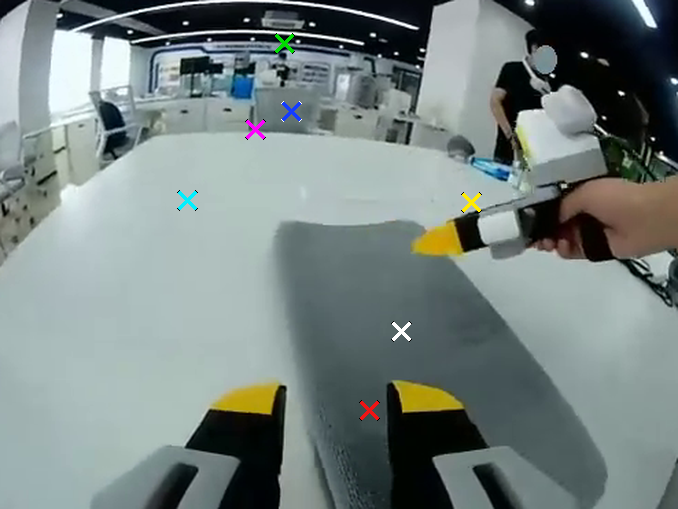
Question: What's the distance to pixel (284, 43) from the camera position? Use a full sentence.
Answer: From the lens, pixel (284, 43) is about 199.1 inches away.

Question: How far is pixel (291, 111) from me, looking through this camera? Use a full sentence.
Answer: From the lens, pixel (291, 111) is about 87.7 inches away.

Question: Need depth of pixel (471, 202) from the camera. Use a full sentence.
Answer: From the viewpoint of this photo, pixel (471, 202) is 22.4 inches away.

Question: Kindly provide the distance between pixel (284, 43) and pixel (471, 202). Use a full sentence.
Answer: In the real scene, pixel (284, 43) and pixel (471, 202) are separated by 256.7 inches, point to point.

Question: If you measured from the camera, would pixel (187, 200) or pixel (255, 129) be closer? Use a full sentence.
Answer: Of pixel (187, 200) and pixel (255, 129), the one in front from the camera's view is pixel (187, 200).

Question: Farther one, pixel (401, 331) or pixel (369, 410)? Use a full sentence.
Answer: Of pixel (401, 331) and pixel (369, 410), the more distant from the viewpoint is pixel (401, 331).

